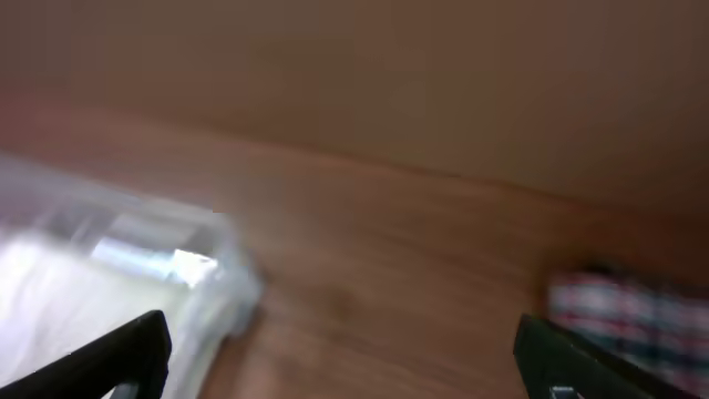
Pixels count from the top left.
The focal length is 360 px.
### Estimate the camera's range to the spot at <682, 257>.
about 38.8 cm

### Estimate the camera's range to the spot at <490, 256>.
about 41.1 cm

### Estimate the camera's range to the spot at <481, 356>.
about 36.4 cm

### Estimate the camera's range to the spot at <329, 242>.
about 44.1 cm

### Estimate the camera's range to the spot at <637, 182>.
about 38.1 cm

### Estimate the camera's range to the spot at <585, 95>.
about 30.6 cm

